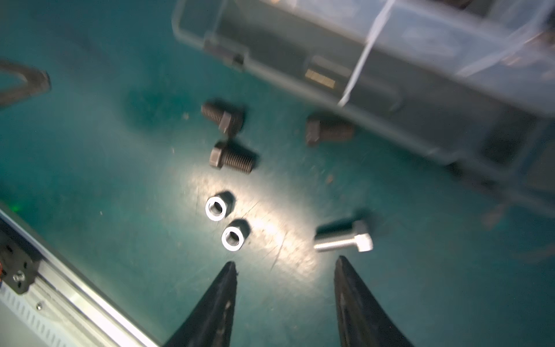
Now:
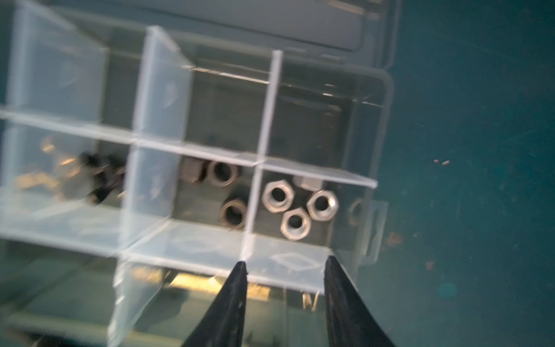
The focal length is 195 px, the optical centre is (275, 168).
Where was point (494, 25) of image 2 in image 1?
out of view
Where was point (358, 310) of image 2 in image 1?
on the gripper
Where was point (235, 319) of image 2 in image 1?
on the gripper
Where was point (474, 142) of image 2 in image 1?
out of view
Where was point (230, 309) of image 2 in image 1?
on the gripper
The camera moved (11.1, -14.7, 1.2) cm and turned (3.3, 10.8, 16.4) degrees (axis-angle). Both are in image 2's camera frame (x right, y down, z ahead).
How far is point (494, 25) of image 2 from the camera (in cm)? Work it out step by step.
Match in image 1: out of view, so can't triangulate
Depth ~ 16.2 cm
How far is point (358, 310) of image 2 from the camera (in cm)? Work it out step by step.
Match in image 1: it moves with the camera, so can't triangulate
Depth ~ 6.6 cm
